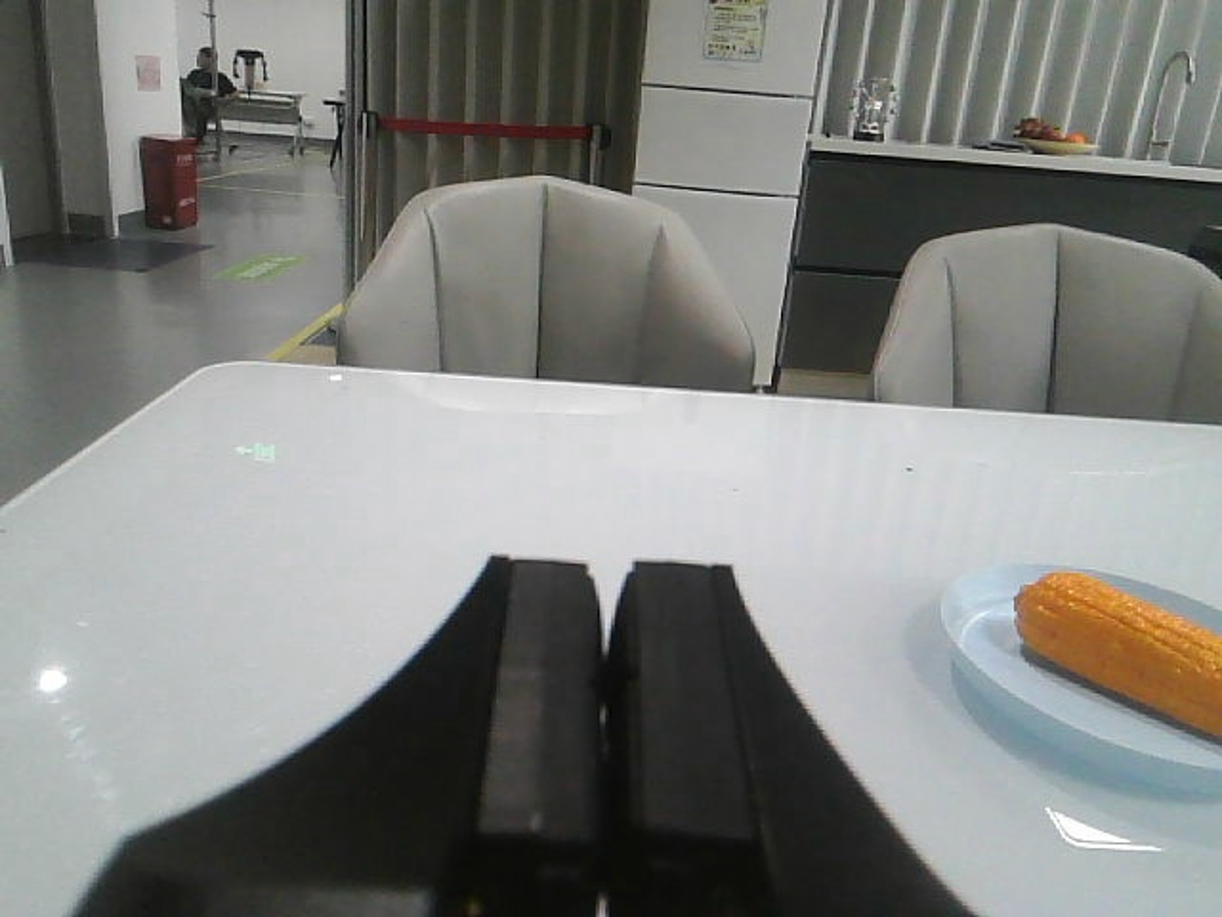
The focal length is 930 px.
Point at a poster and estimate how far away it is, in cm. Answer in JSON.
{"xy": [739, 42], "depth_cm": 289.9}
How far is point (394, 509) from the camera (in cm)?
62.1
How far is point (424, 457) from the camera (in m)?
0.708
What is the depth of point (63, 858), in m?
0.331
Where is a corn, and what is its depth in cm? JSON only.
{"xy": [1127, 644], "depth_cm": 46.4}
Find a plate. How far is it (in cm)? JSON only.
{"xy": [1079, 721], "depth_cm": 45.1}
